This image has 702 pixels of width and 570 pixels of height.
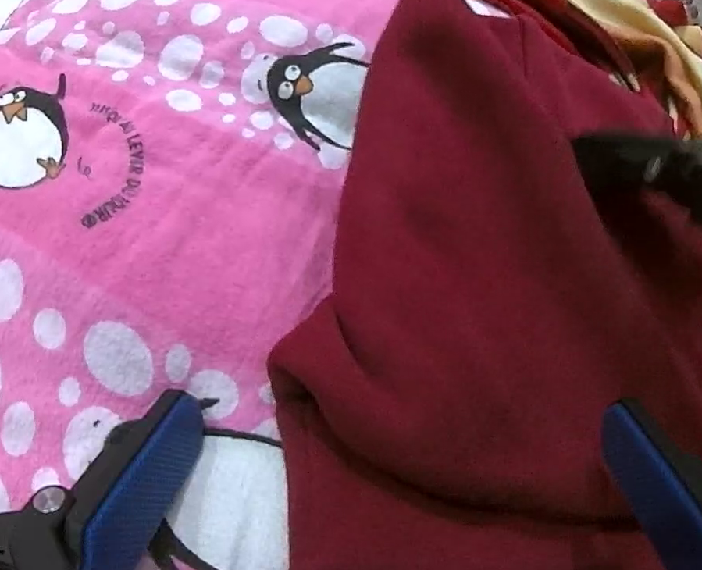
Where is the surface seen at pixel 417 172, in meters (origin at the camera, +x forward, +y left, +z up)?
(0.132, -0.019, 0.032)

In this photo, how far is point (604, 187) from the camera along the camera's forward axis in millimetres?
147

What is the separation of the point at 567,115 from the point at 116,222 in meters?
0.17

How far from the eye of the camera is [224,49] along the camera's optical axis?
162 millimetres

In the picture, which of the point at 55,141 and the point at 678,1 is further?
the point at 678,1

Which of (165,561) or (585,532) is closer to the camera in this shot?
(165,561)

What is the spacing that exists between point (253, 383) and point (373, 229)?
0.05 m

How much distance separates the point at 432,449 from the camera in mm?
105

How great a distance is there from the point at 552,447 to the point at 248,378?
80mm

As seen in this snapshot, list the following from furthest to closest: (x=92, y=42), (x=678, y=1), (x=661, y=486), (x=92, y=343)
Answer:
(x=678, y=1), (x=92, y=42), (x=92, y=343), (x=661, y=486)

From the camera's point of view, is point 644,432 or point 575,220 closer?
point 644,432

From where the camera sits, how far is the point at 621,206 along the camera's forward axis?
160 millimetres

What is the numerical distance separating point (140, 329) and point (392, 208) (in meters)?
0.07

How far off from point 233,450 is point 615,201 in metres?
0.15

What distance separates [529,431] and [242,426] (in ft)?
0.23

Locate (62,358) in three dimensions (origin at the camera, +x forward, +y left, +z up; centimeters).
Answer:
(9.5, 6.7, -1.7)

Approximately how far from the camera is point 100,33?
0.488ft

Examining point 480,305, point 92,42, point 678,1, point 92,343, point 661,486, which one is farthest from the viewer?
point 678,1

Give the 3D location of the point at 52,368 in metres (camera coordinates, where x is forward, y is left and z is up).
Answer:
(0.092, 0.068, -0.020)

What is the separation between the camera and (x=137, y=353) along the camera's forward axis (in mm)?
105

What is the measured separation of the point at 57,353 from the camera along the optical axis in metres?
0.10

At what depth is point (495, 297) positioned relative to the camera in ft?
0.41

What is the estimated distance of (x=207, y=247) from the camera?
0.13 meters
